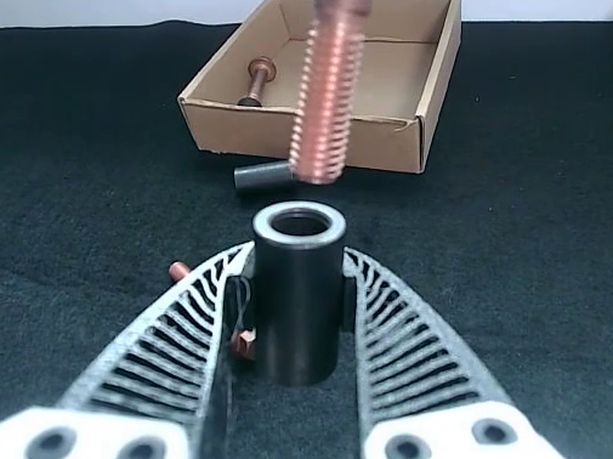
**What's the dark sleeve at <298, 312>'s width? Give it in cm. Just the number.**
2.0

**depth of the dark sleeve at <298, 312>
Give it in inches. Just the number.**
4.6

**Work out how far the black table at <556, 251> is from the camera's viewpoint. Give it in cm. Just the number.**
26.6

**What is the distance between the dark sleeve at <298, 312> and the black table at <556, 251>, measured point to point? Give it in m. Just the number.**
0.190

